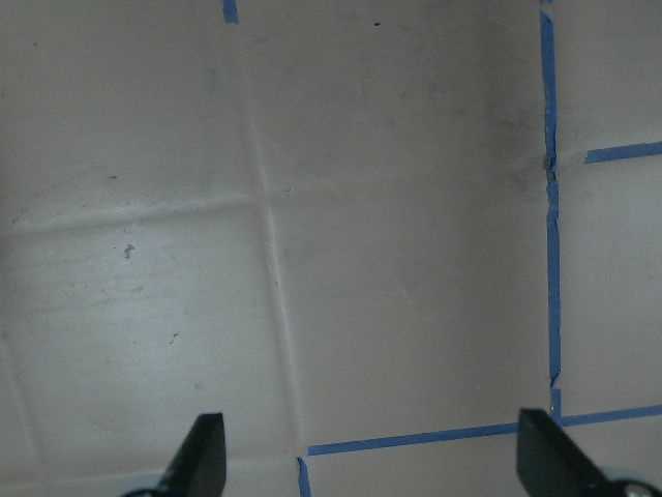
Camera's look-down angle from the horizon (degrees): 77
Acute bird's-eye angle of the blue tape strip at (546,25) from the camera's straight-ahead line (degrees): 9
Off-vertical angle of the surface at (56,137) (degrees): 90
